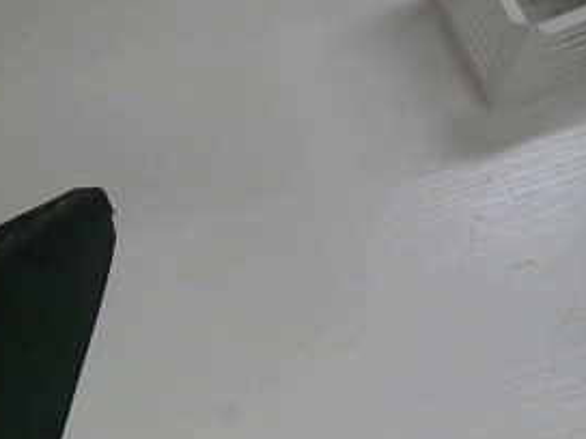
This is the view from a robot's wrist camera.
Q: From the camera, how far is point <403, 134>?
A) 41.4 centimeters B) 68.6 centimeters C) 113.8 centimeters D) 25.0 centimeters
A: A)
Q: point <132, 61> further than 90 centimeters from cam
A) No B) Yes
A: A)
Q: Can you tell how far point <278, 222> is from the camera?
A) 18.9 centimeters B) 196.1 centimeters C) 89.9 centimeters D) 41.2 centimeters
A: D)
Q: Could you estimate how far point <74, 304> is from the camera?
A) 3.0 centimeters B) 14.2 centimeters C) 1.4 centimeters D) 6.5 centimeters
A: B)
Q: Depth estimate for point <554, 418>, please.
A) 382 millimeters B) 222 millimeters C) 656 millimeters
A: A)
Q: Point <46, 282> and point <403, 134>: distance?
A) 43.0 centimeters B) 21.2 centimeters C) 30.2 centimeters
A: C)
